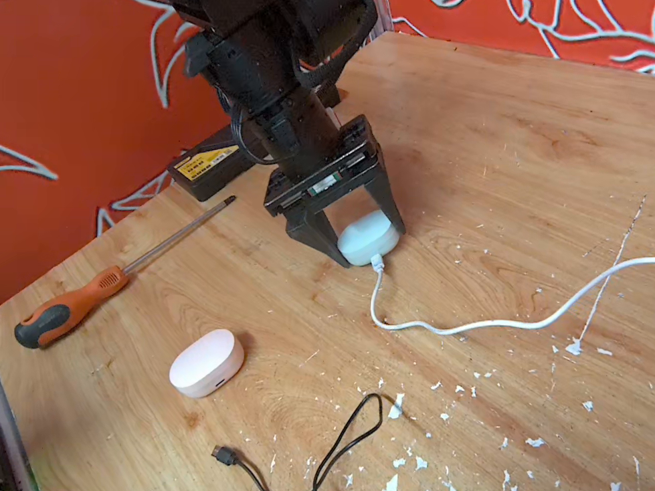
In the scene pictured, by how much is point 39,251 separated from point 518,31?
0.720 metres

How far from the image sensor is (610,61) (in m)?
0.561

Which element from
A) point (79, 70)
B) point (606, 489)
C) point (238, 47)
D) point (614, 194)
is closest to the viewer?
point (606, 489)

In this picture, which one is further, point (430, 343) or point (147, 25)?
point (147, 25)

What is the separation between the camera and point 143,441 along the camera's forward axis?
1.307ft

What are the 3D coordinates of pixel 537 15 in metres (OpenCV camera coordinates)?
(0.298, -0.301, 0.609)

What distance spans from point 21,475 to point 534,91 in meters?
0.655

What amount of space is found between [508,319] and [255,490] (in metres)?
0.228

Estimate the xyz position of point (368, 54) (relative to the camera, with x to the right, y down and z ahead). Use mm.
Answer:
(80, -305, 798)

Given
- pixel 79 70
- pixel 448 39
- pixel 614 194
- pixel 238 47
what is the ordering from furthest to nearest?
1. pixel 448 39
2. pixel 79 70
3. pixel 614 194
4. pixel 238 47

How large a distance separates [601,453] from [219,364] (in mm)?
298

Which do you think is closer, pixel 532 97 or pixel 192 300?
pixel 192 300

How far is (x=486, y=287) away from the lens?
0.376 m

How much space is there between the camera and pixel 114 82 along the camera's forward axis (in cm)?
65.8

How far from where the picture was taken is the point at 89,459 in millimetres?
406

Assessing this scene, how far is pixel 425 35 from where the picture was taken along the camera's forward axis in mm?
801

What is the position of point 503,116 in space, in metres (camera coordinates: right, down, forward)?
(0.222, -0.150, 0.541)

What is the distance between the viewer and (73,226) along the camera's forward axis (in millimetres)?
682

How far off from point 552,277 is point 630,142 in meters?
0.197

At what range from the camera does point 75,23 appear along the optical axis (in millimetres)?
615

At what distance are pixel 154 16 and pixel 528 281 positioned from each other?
0.579 meters

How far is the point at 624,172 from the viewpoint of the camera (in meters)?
0.409
